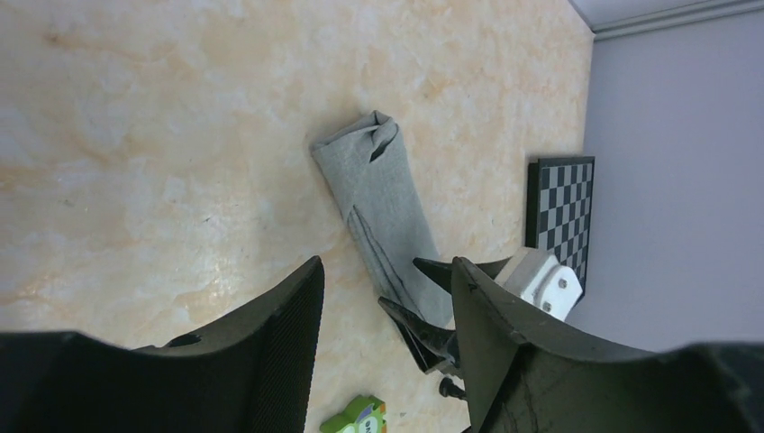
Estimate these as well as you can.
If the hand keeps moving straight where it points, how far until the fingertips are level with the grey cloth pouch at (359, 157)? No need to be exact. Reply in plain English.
To be level with the grey cloth pouch, the gripper must still advance 18 centimetres.
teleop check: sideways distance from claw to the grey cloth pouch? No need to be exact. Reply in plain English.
The arm's lateral step to align the jaws with the grey cloth pouch is 3 centimetres left.
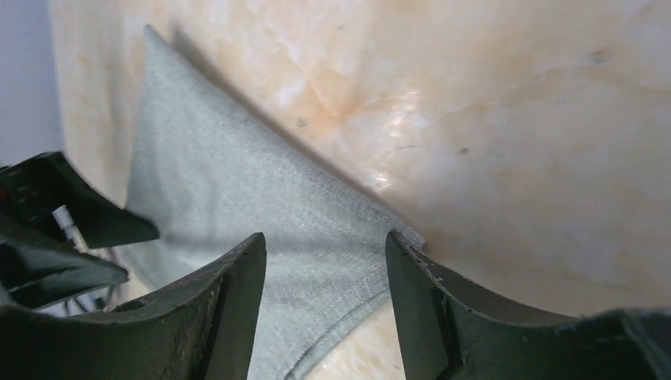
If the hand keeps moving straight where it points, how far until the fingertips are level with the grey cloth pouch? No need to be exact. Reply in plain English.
To be level with the grey cloth pouch, the gripper must still advance 8 centimetres.
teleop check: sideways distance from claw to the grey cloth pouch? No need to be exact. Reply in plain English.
The arm's lateral step to align the jaws with the grey cloth pouch is 7 centimetres left.
